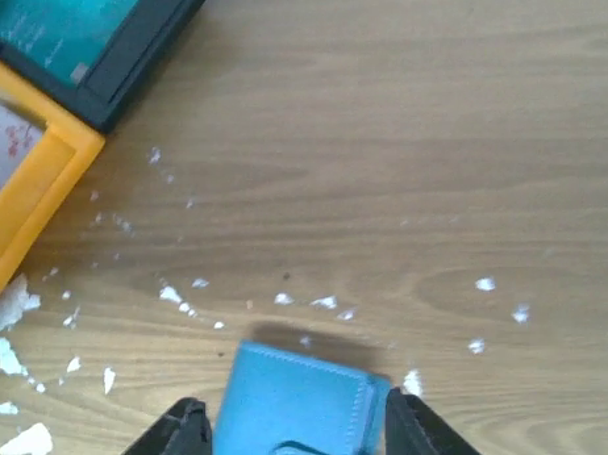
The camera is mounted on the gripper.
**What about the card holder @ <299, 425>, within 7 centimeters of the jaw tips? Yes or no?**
no

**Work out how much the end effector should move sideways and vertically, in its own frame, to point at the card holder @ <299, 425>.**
right 0.1 centimeters, down 11.0 centimeters

